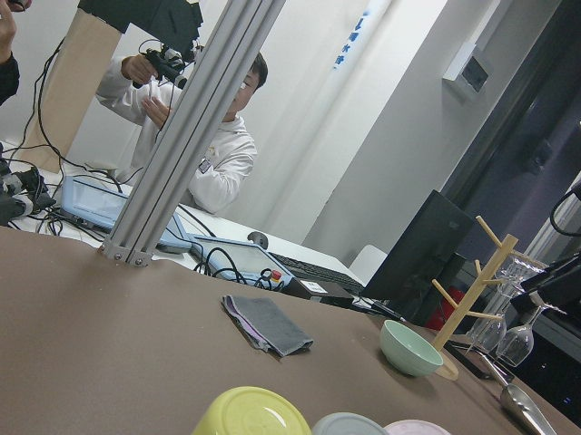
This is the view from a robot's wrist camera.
does the spot at pixel <475, 391> sit closer to the lens than the spot at pixel <76, 245> does
No.
What is the direct line distance between the spot at pixel <300, 112> and the spot at pixel <45, 362>?
About 241.7 cm apart.
Tell me the distance between the camera and the spot at pixel <349, 383>.
Depth: 66.3 cm.
Quick one: depth of the spot at pixel <212, 288>?
Looks like 71.1 cm.
